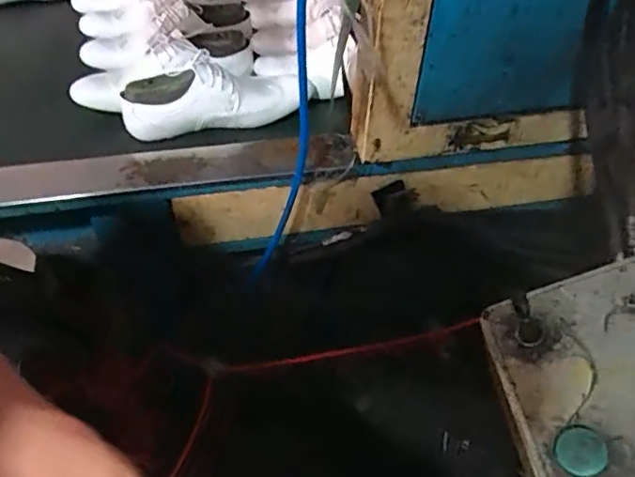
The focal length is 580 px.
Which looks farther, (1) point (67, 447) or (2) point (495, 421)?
(2) point (495, 421)

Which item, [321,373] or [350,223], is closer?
[350,223]

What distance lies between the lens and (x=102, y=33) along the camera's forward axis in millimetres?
1008

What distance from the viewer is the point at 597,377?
54.5 cm

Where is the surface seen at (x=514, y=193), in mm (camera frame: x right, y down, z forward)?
(332, -75, 972)

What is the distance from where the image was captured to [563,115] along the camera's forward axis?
0.885 meters

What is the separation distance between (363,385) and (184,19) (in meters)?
0.842

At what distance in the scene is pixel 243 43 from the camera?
93.4 cm

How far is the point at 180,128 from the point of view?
2.828 feet

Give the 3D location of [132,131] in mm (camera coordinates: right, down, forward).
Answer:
(-276, -160, 863)

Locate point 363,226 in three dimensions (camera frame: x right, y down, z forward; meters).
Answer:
(0.073, -0.019, 0.928)

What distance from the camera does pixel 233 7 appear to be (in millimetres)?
1019

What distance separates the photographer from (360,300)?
106.4 cm

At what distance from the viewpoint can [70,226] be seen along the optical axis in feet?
2.843

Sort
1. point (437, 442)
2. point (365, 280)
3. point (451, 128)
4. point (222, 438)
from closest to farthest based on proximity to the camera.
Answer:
point (451, 128), point (365, 280), point (222, 438), point (437, 442)

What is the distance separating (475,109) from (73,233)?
639mm

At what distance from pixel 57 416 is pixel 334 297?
726mm

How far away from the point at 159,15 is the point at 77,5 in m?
0.224

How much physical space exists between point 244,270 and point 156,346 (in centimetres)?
22.5

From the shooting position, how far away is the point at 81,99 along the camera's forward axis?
34.68 inches

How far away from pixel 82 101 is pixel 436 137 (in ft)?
1.758

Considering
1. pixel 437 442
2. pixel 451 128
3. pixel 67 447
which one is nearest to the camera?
pixel 67 447

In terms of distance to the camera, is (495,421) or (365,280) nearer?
(365,280)
